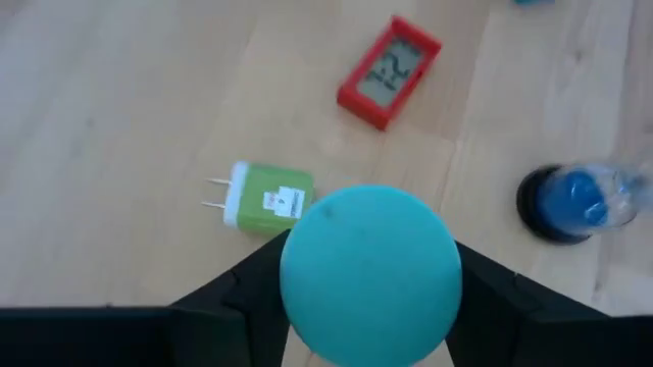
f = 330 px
Prompt: Which direction should the black-capped blue timer near (571, 200) be pushed, toward the camera or away from the camera, so it ends up the same distance from the lens as the teal sand timer near (369, 274)?
Response: toward the camera

Prompt: A horizontal scan of the image sees the black-capped blue timer near (571, 200) before the teal sand timer near (369, 274). At which edge, left or right, does the scan finish?
Response: left

Prompt: From the camera's perspective, is 'to the right of the red clock near (390, 71)' a wrong description of where the black-capped blue timer near (571, 200) is?
Response: no

Prompt: Moving straight at a fixed speed, which of the teal sand timer near (369, 274) or the black-capped blue timer near (571, 200) would take the camera more seconds to touch?
Response: the black-capped blue timer

Prompt: Which way would a fan aimed from the teal sand timer near (369, 274) at the green-and-white plug near (267, 197) push the air, right or left as seen by the camera?
Response: left

Prompt: If this photo were mirrored left-to-right, would the red clock near (390, 71) then appear to the left of the green-and-white plug near (267, 197)?
Response: yes

